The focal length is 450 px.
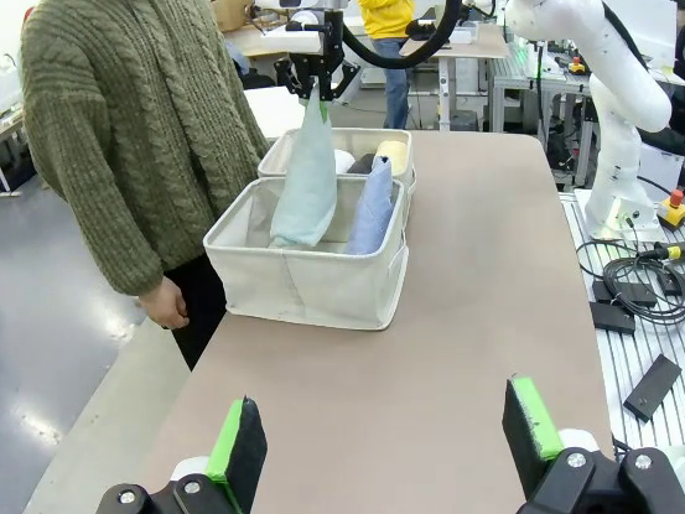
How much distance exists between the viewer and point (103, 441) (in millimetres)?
1512

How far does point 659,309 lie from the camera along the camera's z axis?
788 millimetres

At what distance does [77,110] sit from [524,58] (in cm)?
286.6

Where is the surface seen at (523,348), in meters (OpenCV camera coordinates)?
(0.262, 0.131, 0.606)

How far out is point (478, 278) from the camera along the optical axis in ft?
2.414

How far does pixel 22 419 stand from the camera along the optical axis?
1.613 m

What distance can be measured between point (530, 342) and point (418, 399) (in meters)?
0.193

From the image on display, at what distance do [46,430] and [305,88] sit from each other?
1.843 meters

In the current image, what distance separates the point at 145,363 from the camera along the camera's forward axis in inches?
72.84

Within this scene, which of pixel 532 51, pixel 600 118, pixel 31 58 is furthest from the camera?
pixel 532 51

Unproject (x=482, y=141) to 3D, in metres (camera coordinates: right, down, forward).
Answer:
(0.381, -0.315, 1.158)

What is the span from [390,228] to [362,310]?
127 millimetres

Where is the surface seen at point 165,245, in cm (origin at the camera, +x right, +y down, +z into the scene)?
(-32.5, -2.2, 78.2)

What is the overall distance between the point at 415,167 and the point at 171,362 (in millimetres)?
1396

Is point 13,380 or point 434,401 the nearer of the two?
point 434,401

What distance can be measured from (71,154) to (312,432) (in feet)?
1.723

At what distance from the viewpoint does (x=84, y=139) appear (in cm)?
57.8

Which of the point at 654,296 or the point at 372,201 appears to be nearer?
the point at 372,201

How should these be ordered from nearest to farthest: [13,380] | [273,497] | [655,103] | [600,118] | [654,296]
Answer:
1. [273,497]
2. [655,103]
3. [654,296]
4. [600,118]
5. [13,380]

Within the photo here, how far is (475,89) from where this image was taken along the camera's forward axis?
4498 mm

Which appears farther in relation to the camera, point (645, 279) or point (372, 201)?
point (645, 279)

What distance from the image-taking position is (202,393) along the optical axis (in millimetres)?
605

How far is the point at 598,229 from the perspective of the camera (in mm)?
1024
